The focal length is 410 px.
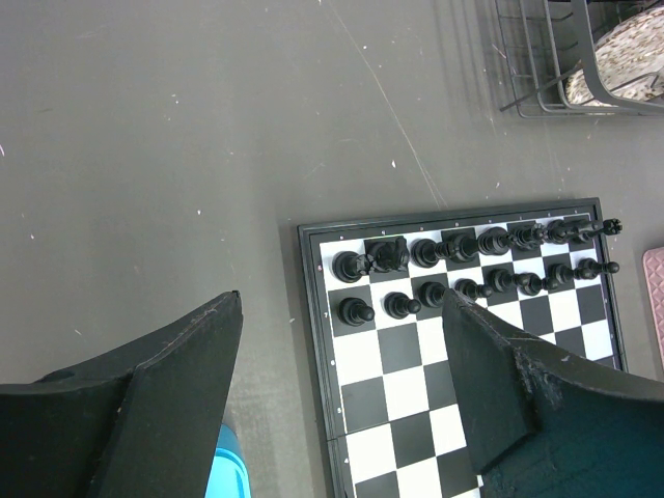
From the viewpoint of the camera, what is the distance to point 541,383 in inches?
2.90

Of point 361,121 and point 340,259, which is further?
point 361,121

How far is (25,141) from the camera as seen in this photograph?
264 millimetres

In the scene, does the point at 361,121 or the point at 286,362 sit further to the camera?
the point at 361,121

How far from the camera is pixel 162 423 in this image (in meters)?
0.09

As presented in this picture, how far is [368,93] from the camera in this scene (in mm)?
353

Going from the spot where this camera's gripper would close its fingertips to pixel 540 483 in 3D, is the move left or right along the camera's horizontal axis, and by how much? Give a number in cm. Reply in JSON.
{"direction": "right", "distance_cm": 3.8}

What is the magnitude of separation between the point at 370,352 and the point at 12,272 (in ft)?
0.81

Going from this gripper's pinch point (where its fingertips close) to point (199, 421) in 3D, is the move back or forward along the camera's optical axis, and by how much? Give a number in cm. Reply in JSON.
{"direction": "back", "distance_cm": 4.2}

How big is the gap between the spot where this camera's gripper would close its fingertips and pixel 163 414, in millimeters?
76

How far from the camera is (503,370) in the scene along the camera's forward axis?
90mm

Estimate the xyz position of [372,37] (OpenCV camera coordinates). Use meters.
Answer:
(0.032, -0.189, 0.360)

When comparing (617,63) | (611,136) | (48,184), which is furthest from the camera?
(611,136)

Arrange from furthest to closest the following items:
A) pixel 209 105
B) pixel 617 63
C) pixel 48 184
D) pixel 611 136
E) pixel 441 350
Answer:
pixel 611 136 → pixel 617 63 → pixel 441 350 → pixel 209 105 → pixel 48 184

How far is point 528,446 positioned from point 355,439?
0.800 ft

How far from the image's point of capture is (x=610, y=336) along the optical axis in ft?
1.30

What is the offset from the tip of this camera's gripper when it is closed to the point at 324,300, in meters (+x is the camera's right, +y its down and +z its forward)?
(-0.011, 0.019, 0.152)

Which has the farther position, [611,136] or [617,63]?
[611,136]

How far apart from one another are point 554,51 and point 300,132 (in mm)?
253

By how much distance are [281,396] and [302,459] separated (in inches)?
1.98

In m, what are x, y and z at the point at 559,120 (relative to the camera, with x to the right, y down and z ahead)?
(0.237, -0.137, 0.428)

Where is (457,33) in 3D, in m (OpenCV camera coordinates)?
(0.117, -0.211, 0.392)

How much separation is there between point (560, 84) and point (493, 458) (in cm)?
39.2

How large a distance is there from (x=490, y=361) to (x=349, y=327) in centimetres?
21.2

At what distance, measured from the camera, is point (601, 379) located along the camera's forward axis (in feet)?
0.23

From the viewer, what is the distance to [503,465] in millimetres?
91

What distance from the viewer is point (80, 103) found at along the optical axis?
0.28m
